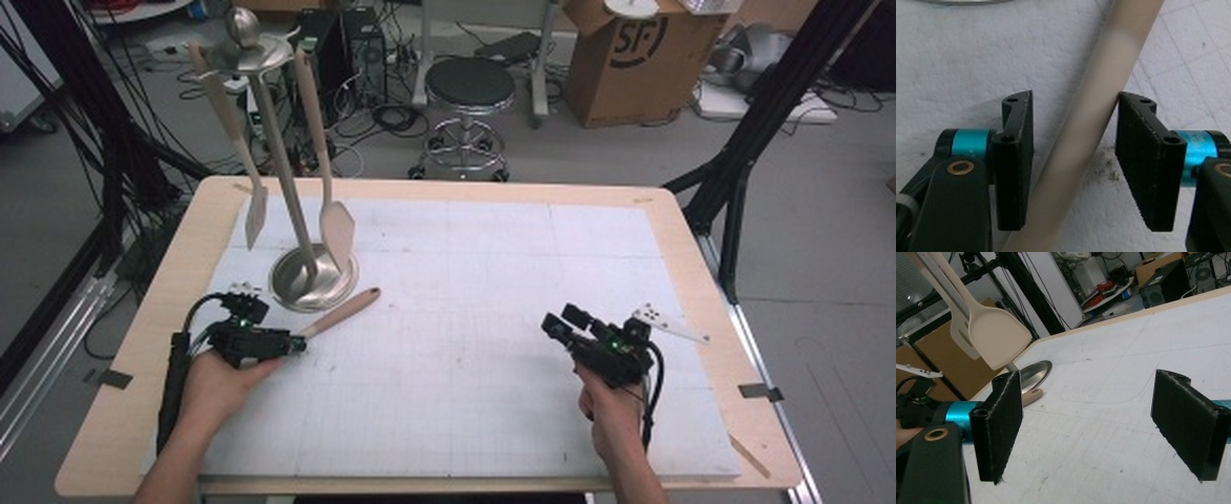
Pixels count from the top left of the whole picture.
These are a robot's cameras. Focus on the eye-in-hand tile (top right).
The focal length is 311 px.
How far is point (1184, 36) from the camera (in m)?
0.134
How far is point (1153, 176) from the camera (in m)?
0.073
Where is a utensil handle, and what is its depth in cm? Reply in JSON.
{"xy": [1094, 111], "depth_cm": 9.4}
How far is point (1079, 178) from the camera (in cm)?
9.7
